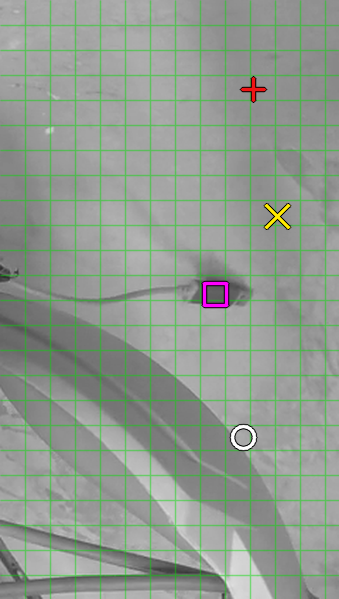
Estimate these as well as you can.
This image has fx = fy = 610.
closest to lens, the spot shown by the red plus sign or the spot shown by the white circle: spot shown by the red plus sign
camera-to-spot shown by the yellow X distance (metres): 0.40
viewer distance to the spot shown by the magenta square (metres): 0.43
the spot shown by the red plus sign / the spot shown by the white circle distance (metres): 0.28
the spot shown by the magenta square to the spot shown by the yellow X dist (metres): 0.07
